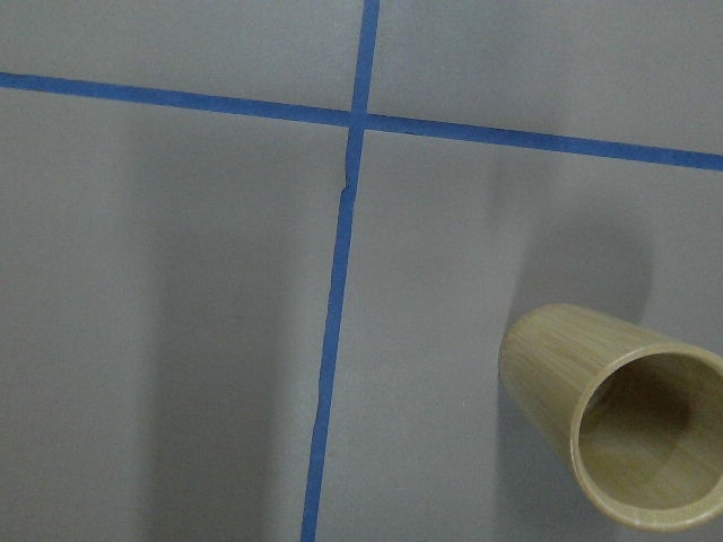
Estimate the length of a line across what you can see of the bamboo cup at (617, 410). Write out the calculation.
Real size ~ 8.0 cm
Opposite edges: (587, 496), (646, 329)
Size in the image = sqrt((646 - 587)**2 + (496 - 329)**2) = 177 px
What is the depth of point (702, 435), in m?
0.253
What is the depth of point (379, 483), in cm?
36.0
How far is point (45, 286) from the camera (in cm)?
35.1
